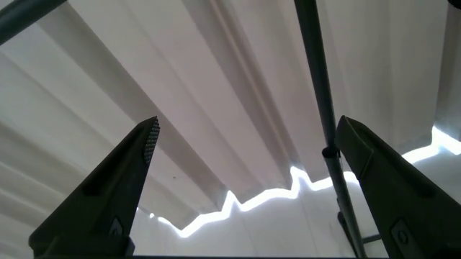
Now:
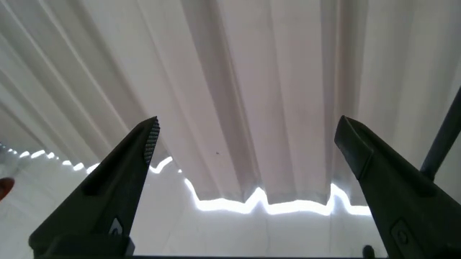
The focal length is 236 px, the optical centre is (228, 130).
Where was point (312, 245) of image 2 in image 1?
[293, 232]
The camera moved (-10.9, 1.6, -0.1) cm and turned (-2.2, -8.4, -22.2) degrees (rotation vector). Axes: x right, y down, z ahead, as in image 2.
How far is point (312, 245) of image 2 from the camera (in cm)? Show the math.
In image 1: (293, 232)
Lens distortion: small
Without the rotation = (293, 232) rotated by (2.2, 8.4, 22.2) degrees = (286, 249)
Disparity in x = 286 − 312 = -26 px
Pixels from centre = 286 − 228 = 58 px
Depth = (focal length × move right − pixels from centre × move ahead) / disparity = (236 × (-10.9) − 58 × (-0.1)) / (-26) = (-2572.4 − (-5.8)) / (-26) = -2566.6 / (-26) = 98.7 cm
